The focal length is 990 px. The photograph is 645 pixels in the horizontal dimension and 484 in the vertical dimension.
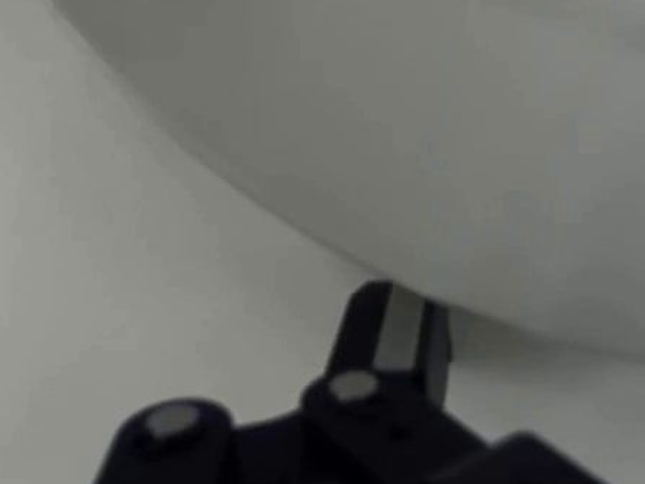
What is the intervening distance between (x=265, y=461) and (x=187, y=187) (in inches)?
2.45

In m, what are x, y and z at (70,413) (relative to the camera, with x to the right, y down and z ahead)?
(-0.041, 0.028, 0.180)

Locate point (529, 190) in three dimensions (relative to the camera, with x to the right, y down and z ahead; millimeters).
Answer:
(28, -7, 134)

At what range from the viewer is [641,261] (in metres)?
0.13

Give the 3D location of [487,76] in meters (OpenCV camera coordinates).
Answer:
(0.023, -0.023, 0.138)

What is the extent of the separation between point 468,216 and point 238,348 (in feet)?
0.17

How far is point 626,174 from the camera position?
0.431ft

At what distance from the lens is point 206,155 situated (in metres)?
0.14

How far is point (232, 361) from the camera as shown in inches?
6.69

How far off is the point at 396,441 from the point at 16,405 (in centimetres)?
9.4

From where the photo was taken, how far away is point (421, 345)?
128 millimetres

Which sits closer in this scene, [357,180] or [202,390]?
[357,180]

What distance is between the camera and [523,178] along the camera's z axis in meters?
0.13

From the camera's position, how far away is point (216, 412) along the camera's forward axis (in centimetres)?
11.7

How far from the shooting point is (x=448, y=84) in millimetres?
138

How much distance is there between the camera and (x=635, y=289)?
5.00 inches

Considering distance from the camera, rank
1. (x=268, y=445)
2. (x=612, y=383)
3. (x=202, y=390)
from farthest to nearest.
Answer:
(x=202, y=390)
(x=612, y=383)
(x=268, y=445)

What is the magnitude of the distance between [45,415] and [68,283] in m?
0.02

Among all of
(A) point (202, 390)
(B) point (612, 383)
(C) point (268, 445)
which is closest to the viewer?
(C) point (268, 445)

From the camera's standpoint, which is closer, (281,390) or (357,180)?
(357,180)

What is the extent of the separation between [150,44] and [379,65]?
0.101 ft
